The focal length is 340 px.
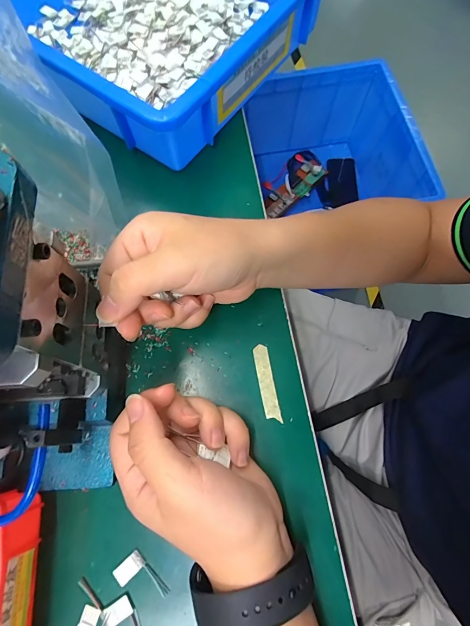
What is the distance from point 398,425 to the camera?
1.326ft

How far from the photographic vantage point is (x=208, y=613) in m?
0.19

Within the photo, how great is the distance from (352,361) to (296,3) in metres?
0.41

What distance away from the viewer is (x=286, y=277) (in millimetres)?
271

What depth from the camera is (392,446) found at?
1.331 ft

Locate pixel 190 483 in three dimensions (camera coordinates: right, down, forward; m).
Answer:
(-0.024, 0.091, 0.181)

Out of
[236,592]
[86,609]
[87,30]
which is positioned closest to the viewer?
[236,592]

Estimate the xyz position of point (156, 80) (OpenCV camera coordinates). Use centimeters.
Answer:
(-8.3, -24.5, 35.8)

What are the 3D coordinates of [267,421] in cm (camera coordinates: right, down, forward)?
(2.6, 8.8, 27.3)

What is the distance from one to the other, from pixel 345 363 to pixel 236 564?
0.33m

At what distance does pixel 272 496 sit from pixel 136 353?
0.505 feet

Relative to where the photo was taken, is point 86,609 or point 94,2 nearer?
point 86,609

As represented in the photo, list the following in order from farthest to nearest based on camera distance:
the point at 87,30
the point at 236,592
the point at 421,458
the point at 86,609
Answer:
the point at 87,30 > the point at 421,458 > the point at 86,609 > the point at 236,592

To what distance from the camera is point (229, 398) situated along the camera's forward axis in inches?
10.96

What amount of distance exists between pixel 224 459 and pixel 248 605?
0.249 ft

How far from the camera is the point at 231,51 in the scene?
0.29 m

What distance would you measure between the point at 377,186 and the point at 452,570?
0.81m

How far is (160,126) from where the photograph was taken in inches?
10.69

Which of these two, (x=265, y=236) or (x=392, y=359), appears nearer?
(x=265, y=236)

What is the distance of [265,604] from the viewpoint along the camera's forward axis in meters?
0.18

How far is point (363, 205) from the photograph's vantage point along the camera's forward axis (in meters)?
0.32

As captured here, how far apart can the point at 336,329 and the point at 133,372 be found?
29.3cm
